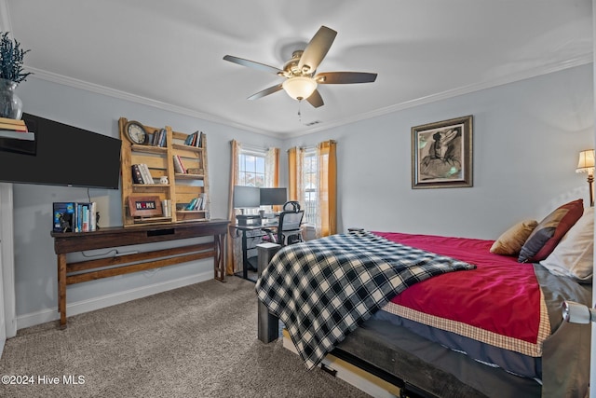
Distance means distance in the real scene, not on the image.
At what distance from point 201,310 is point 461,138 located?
3436 mm

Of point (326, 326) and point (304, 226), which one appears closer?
point (326, 326)

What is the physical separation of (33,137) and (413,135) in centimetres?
347

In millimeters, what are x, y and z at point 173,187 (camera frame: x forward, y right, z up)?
(3307, -1599, 144)

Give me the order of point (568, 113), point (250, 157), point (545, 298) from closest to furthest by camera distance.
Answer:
point (545, 298) < point (568, 113) < point (250, 157)

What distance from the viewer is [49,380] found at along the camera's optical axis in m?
1.68

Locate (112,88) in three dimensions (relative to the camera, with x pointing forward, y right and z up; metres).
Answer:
(2.84, -2.06, 1.23)

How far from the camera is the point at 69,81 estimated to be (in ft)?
8.61

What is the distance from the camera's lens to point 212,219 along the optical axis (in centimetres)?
376

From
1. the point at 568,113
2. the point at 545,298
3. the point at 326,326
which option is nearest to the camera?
the point at 545,298

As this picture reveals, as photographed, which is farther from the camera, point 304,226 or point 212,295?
point 304,226

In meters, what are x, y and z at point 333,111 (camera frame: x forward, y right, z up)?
(3.66, 0.51, 1.25)

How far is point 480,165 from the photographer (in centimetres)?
283

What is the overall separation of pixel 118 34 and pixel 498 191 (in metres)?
3.74

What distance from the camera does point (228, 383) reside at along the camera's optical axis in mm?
1626

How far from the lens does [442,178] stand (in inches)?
121

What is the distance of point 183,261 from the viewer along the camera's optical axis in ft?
11.2

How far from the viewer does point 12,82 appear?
1.04m

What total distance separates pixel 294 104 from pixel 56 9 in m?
2.28

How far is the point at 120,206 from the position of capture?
2.96 m

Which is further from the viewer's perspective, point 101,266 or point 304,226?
point 304,226

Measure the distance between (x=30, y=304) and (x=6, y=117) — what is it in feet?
7.79

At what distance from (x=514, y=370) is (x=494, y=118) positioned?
262 centimetres
